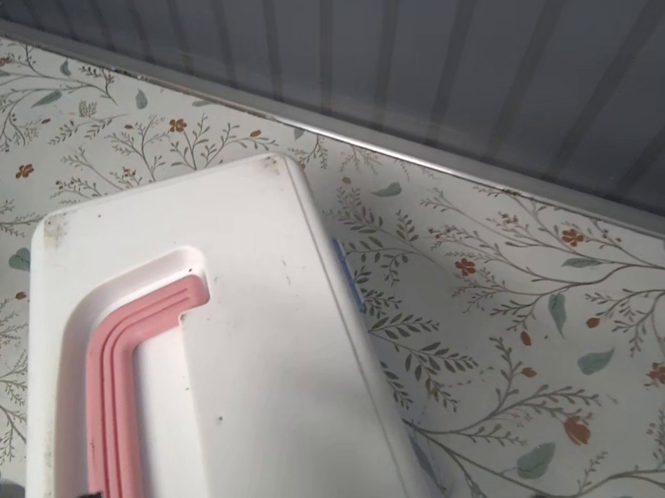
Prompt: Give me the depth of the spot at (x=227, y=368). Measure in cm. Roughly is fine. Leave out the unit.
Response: 16

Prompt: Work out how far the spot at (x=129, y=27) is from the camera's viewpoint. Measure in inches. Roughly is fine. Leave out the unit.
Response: 19

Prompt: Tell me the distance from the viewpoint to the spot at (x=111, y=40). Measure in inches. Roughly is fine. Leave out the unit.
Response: 20

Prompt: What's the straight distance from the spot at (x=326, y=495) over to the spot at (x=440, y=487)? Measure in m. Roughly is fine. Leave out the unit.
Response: 0.14

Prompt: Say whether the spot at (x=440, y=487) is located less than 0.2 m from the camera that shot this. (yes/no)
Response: No

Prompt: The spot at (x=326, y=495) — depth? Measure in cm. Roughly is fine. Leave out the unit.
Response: 14

